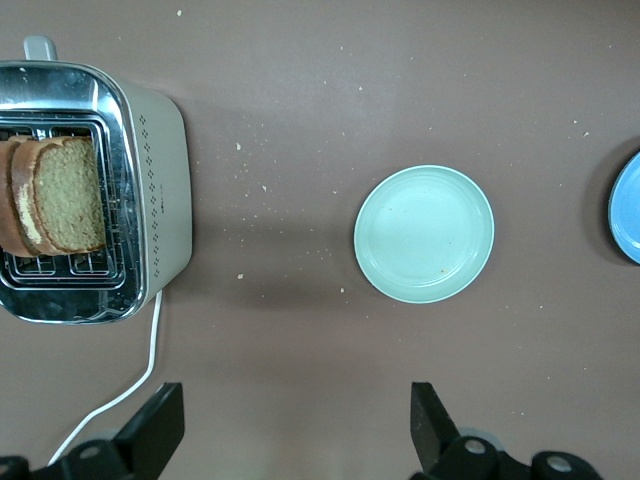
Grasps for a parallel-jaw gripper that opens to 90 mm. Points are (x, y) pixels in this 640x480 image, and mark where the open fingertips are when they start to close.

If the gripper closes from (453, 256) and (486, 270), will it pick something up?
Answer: Yes

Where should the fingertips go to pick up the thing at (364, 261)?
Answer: [[455, 243], [497, 252]]

